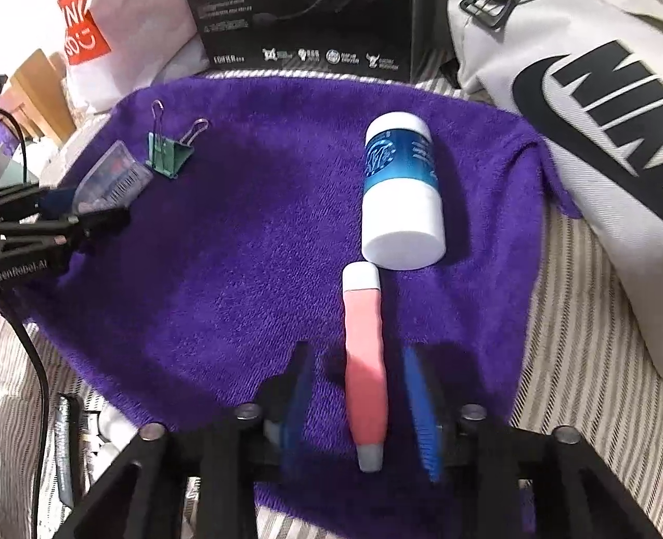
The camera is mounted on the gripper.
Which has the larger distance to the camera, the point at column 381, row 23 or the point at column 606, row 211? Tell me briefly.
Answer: The point at column 381, row 23 is more distant.
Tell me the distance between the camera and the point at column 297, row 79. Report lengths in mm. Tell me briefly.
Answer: Roughly 181 mm.
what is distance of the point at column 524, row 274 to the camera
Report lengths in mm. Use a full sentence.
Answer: The camera is 108 mm from the point at column 524, row 274.
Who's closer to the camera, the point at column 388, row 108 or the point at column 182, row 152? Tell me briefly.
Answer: That would be the point at column 388, row 108.
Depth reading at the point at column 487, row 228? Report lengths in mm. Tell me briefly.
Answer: 142 mm.
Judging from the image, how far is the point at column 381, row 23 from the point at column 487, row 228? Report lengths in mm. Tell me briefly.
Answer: About 170 mm apart.
